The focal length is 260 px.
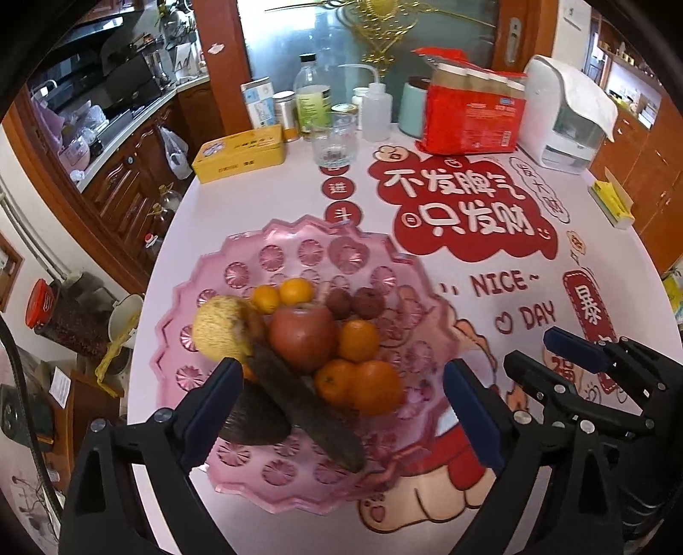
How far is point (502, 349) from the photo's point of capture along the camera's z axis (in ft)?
0.854

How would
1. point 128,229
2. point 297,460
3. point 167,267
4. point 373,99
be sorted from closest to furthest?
point 297,460 → point 167,267 → point 373,99 → point 128,229

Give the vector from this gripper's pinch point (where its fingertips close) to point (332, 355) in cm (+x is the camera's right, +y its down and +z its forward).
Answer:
(-0.7, 2.4, 10.1)

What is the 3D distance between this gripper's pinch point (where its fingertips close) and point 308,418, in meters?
0.096

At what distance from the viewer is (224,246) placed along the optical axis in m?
0.266

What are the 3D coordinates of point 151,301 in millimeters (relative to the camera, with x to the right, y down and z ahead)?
(-277, 17, 313)

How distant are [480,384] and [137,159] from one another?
5.460ft

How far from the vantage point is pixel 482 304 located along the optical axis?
0.956ft

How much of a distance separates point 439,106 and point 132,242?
54.49 inches

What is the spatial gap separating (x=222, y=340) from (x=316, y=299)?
121 millimetres

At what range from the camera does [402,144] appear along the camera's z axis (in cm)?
48.9

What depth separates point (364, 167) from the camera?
441mm

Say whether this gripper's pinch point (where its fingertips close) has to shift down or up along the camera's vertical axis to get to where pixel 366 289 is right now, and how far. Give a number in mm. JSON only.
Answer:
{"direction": "up", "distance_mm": 35}

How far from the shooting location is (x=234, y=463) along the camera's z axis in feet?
0.557

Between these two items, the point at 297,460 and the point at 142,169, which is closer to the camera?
the point at 297,460

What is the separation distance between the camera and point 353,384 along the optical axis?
198 millimetres

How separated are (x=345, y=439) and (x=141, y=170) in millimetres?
1614

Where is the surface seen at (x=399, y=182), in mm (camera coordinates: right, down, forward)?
(102, -182, 414)

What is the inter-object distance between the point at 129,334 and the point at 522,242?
54.96 inches

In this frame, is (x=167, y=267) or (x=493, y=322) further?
(x=167, y=267)

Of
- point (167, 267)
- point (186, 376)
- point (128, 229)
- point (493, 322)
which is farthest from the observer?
point (128, 229)

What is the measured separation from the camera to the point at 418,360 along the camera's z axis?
0.216 meters

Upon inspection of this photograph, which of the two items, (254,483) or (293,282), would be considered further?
(293,282)

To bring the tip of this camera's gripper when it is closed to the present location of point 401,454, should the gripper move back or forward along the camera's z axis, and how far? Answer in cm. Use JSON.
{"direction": "forward", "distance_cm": 3.0}

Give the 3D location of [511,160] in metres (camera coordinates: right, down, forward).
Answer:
(0.407, -0.307, 0.472)

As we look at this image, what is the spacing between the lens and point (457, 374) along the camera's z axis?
9.7 cm

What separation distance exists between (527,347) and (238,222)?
0.443 meters
